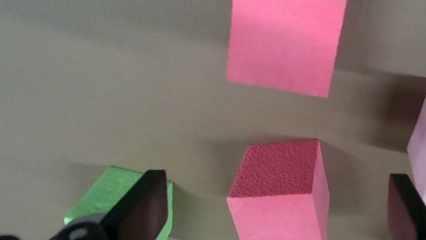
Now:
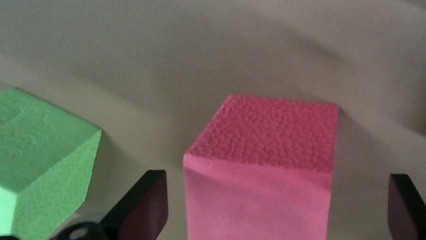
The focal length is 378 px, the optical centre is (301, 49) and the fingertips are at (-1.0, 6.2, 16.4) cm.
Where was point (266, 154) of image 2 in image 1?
[273, 188]
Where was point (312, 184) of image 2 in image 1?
[303, 201]
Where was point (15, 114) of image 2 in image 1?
[117, 185]
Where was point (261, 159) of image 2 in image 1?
[270, 192]
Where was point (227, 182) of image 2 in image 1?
[254, 208]
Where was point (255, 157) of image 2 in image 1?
[267, 191]
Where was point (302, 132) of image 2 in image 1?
[294, 166]
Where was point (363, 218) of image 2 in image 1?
[355, 205]
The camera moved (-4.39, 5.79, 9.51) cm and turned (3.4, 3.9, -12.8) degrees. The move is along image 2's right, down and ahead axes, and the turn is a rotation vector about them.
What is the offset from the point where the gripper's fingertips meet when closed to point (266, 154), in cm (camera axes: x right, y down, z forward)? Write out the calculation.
Same point in image 1: (273, 188)
Lens distortion: small
With the camera's turn undone = (273, 188) rotated by (-3.4, -3.9, 12.8) degrees = (212, 202)
Parallax in x = 212 - 266 = -54 px
Pixels from centre = 212 - 301 = -89 px
Depth = (focal length * move right - pixels from centre * move ahead) / parallax = (378 * (-4.39) - (-89) * 9.51) / (-54) = (-1659.42 - (-846.39)) / (-54) = -813.03 / (-54) = 15.1 cm
Right of the camera = (x - centre x) * depth / focal length = (266 - 301) * 15.1 / 378 = -1.4 cm
Down from the camera = (y - centre y) * depth / focal length = (154 - 49) * 15.1 / 378 = 4.2 cm
From the fingertips = (right, down, depth) - fingertips = (-1.4, 4.2, 15.1) - (-1.0, 6.2, 16.4) = (-0.4, -2.0, -1.3) cm
Would the fingertips close on that exact spot? no
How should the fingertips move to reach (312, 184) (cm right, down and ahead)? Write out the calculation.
Same point in image 1: (303, 201)
Lens distortion: small
With the camera's turn undone = (303, 201) rotated by (-3.4, -3.9, 12.8) degrees = (240, 222)
Parallax in x = 240 - 312 = -72 px
Pixels from centre = 240 - 301 = -61 px
Depth = (focal length * move right - pixels from centre * move ahead) / parallax = (378 * (-4.39) - (-61) * 9.51) / (-72) = (-1659.42 - (-580.11)) / (-72) = -1079.31 / (-72) = 15.0 cm
Right of the camera = (x - centre x) * depth / focal length = (312 - 301) * 15.0 / 378 = 0.4 cm
Down from the camera = (y - centre y) * depth / focal length = (184 - 49) * 15.0 / 378 = 5.4 cm
From the fingertips = (right, down, depth) - fingertips = (0.4, 5.4, 15.0) - (-1.0, 6.2, 16.4) = (1.4, -0.8, -1.4) cm
Would the fingertips close on that exact spot? yes
